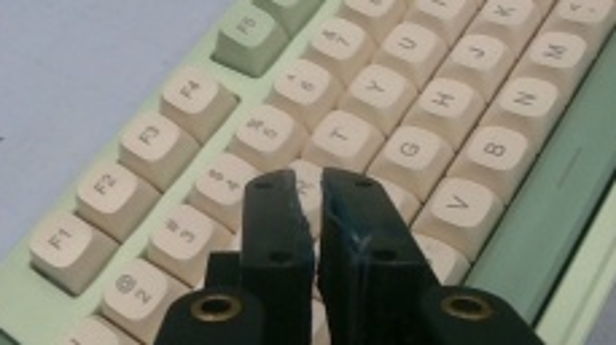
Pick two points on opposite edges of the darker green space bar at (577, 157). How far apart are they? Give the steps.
Actual size ≈ 1.8 cm
Edge pixels: (548, 140), (611, 177)
Size in the image = √((611 - 548)² + (177 - 140)²) = 73 px
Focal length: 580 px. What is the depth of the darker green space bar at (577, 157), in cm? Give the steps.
Distance = focal length · actual size / size in the image = 580 · 1.8 / 73 = 14.3 cm
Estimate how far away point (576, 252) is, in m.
0.14
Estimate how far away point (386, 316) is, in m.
0.08
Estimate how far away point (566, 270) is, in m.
0.14
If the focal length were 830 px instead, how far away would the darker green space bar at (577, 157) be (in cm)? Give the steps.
Distance = focal length · actual size / size in the image = 830 · 1.8 / 73 = 20.5 cm
